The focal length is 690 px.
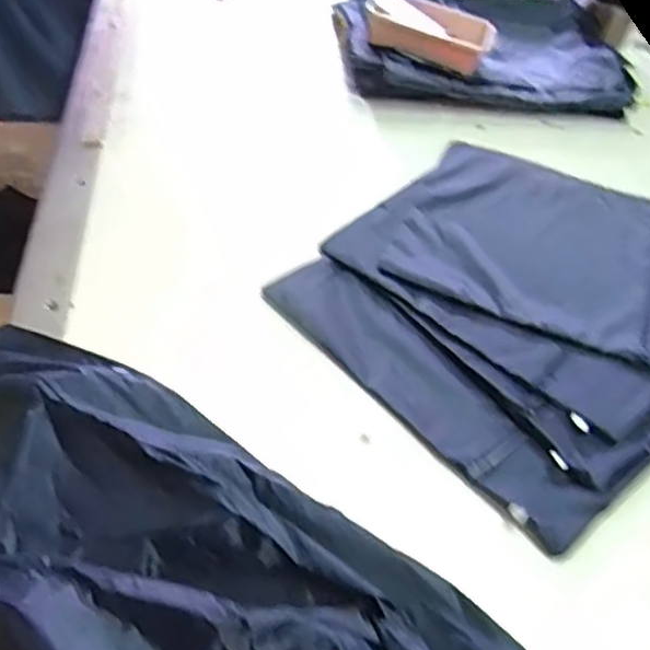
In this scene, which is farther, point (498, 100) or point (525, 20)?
point (525, 20)

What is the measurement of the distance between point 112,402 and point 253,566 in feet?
0.547

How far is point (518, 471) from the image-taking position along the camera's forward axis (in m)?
0.543

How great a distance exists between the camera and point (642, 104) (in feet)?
3.175

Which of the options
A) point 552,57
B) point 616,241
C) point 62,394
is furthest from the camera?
point 552,57

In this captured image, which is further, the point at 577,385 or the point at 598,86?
the point at 598,86

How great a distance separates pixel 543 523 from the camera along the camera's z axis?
1.669 ft

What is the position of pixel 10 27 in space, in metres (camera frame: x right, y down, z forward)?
(-0.585, -0.552, 1.281)

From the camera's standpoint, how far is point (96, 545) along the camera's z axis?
0.465 meters

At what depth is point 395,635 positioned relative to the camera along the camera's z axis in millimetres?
424

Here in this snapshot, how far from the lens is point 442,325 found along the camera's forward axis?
0.644m

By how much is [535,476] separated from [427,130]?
540 mm

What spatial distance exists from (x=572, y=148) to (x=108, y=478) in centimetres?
69.5

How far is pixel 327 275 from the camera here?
673mm

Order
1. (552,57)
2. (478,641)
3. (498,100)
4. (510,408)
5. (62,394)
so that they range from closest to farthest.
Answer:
1. (478,641)
2. (62,394)
3. (510,408)
4. (498,100)
5. (552,57)

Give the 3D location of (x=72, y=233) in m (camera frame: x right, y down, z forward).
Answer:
(-0.252, -0.091, 0.690)

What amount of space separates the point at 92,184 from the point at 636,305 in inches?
22.70

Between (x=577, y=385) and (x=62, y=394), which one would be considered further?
(x=577, y=385)

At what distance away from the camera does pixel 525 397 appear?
0.590m

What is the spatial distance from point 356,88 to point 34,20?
28.15 inches

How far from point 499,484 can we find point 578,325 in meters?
0.204

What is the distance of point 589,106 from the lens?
3.061 ft

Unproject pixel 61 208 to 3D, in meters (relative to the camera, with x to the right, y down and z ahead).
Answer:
(-0.275, -0.122, 0.723)
